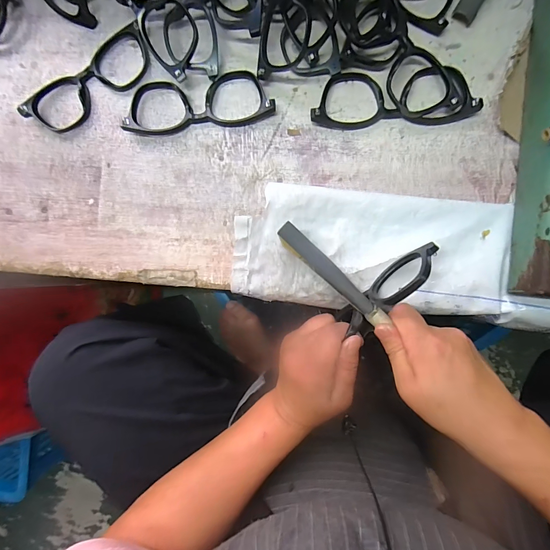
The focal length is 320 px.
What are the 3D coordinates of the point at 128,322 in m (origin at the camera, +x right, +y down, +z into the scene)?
(-0.173, 0.056, 0.381)

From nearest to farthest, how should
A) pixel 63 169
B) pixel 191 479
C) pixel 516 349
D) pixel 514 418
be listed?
pixel 514 418 → pixel 191 479 → pixel 63 169 → pixel 516 349

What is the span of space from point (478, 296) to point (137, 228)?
0.31m

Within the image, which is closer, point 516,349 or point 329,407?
point 329,407

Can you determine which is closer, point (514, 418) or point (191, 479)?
point (514, 418)

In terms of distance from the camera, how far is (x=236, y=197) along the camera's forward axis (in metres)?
0.30

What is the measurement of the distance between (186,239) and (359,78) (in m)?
0.21

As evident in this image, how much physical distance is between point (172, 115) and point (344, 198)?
18.1 centimetres

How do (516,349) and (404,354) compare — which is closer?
(404,354)

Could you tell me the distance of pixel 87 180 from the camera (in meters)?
0.31

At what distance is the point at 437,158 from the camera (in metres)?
0.29

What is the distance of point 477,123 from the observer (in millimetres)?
285

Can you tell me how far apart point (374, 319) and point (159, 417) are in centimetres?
21.9

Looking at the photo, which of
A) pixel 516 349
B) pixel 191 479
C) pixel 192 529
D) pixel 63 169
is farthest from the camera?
pixel 516 349

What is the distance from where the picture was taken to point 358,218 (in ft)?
0.93

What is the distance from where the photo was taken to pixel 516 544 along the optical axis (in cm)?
31.1

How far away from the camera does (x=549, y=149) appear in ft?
0.80

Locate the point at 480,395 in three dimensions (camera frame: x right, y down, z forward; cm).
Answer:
(14.1, 8.3, 22.3)

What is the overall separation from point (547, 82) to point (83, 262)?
42.6 cm

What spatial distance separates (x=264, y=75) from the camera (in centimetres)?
28.7

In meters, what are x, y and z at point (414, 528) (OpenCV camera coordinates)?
(0.086, 0.157, 0.201)

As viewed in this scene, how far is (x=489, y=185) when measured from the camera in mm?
284

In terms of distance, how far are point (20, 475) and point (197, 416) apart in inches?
24.71
